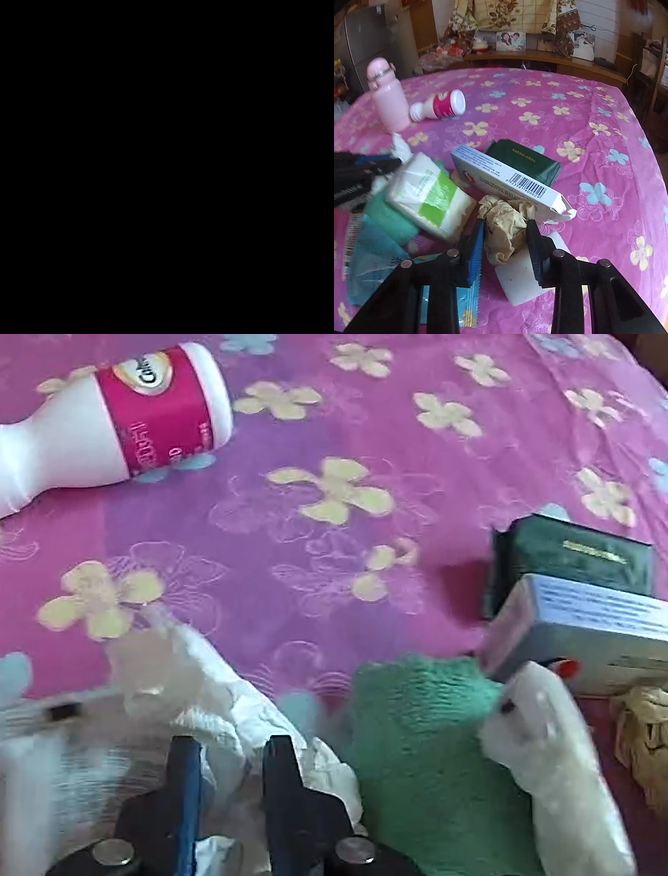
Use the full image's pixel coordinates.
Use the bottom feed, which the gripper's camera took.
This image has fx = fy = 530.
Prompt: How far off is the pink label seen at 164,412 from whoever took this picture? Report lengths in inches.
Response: 7.1 inches

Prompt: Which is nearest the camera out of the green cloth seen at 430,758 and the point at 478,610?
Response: the green cloth seen at 430,758

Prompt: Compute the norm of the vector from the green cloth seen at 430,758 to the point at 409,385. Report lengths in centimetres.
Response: 22.7 centimetres

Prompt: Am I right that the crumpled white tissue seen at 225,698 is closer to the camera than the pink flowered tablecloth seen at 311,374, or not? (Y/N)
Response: Y

